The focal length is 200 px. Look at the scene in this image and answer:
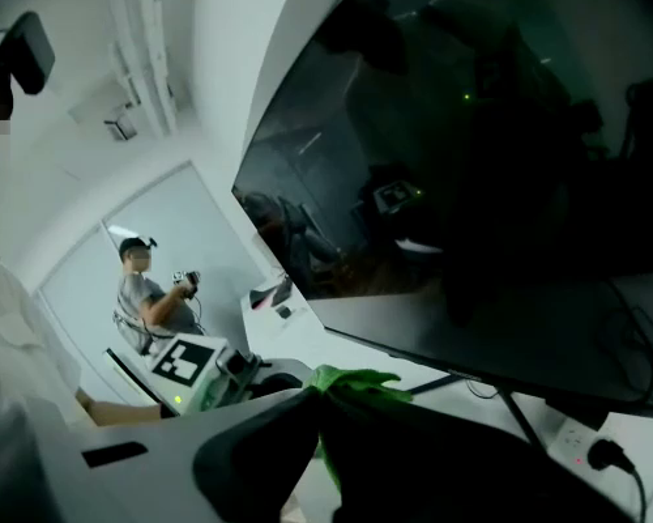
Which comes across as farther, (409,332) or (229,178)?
(229,178)

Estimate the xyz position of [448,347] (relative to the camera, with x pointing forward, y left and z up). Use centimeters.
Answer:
(19.0, -14.0, -9.4)

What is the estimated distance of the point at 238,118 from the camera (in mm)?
1065

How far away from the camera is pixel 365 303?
0.263 meters

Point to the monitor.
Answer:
(534, 173)

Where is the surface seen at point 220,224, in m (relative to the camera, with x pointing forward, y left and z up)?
(1.964, 1.126, 0.418)

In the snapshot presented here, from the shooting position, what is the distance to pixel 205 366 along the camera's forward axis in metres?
0.158

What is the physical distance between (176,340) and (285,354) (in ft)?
1.628

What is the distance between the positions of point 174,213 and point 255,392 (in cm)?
228.2

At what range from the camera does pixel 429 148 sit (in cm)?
10.8

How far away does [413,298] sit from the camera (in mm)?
192

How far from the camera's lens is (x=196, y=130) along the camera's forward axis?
5.950 feet

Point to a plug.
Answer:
[604,453]

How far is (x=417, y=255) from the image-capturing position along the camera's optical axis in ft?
0.529

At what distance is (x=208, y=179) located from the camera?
6.254 feet

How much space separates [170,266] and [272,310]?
1.447 meters

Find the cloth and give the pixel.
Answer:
(353,381)

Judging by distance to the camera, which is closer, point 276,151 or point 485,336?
point 485,336

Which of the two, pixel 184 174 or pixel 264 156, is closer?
pixel 264 156

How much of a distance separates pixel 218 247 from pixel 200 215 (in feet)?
1.315
